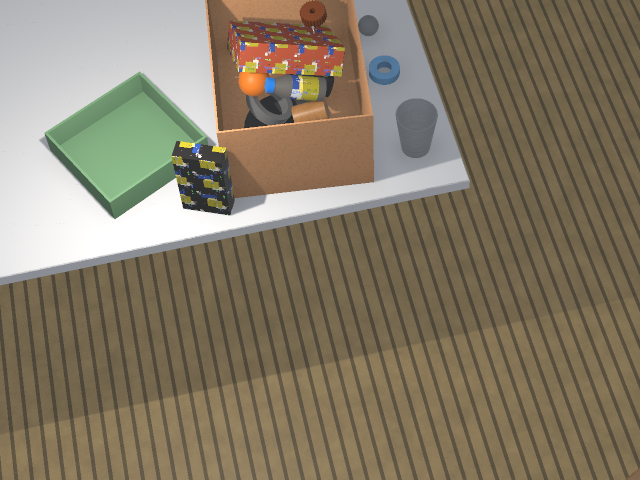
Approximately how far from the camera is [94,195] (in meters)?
2.710

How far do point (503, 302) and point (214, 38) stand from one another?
993mm

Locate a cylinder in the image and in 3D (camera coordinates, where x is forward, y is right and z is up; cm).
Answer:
(310, 111), at (266.4, -1.9, 25.8)

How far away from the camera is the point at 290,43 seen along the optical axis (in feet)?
8.669

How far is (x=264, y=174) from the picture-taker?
264.8 centimetres

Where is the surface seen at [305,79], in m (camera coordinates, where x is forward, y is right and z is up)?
(2.627, -0.029, 0.318)

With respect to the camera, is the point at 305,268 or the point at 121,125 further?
the point at 305,268

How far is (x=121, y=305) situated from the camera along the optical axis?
3331 millimetres

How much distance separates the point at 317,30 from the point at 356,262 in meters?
0.791

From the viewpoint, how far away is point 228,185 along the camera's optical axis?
2.623 meters

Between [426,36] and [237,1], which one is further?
[426,36]

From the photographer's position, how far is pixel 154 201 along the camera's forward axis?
2.709 metres

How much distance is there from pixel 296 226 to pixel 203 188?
2.759 feet

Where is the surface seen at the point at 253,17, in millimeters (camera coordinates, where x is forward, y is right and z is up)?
(2841, -142, 476)

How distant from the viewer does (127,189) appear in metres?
2.654

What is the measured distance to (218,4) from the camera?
279.6 cm

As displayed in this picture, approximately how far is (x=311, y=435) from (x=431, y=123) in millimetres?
844

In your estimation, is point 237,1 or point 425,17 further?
point 425,17
